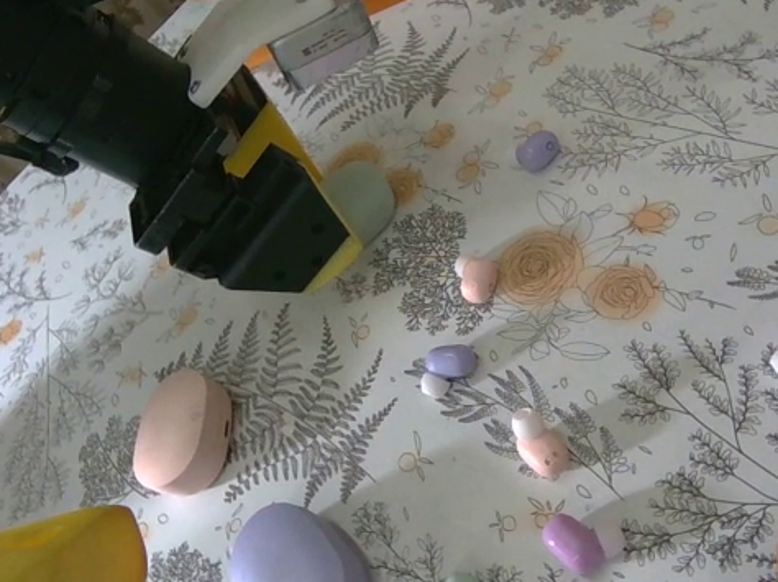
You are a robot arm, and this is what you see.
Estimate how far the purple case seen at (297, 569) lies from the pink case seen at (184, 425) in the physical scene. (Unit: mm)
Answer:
That's roughly 99 mm.
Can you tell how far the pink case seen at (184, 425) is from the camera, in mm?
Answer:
Close to 295 mm.
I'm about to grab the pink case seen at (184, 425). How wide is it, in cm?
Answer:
Best guess: 4.5 cm.
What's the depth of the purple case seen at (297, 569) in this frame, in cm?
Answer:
Roughly 23.5 cm.
